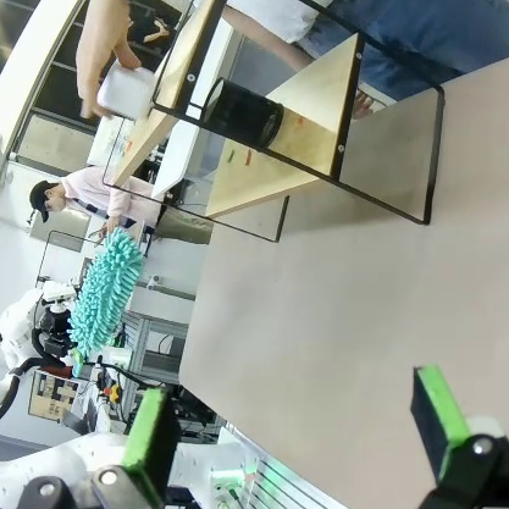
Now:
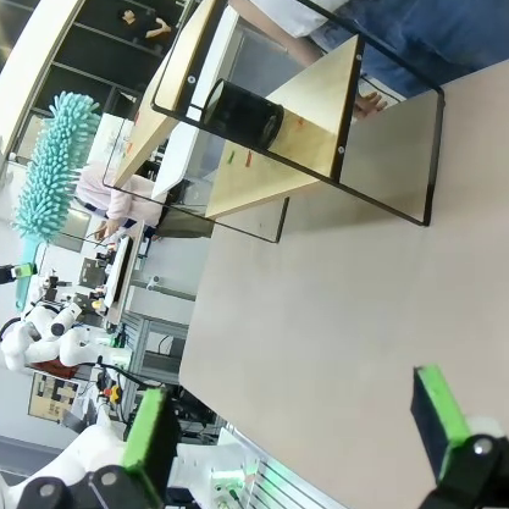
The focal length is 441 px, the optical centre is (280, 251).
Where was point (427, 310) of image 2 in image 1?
[427, 309]
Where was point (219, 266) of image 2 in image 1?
[219, 265]
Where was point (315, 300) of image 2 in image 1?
[315, 299]
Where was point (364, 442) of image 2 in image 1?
[364, 441]
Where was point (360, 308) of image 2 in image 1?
[360, 307]
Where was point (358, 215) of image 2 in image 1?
[358, 214]
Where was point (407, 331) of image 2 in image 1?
[407, 330]
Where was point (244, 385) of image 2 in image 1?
[244, 384]
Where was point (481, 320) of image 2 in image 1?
[481, 319]
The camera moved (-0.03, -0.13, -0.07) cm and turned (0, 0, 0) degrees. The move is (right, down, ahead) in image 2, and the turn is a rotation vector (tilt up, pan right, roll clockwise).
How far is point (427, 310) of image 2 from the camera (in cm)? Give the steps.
In image 1: (427, 309)
Lens distortion: too large to triangulate
Depth: about 49.8 cm
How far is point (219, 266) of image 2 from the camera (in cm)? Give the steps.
In image 1: (219, 265)
Lens distortion: small
Corrected for the turn = (219, 265) rotated by (0, 0, 0) degrees = (219, 265)
Disparity in y = 265 - 266 = -1 px, too small to triangulate
Depth: about 112.6 cm
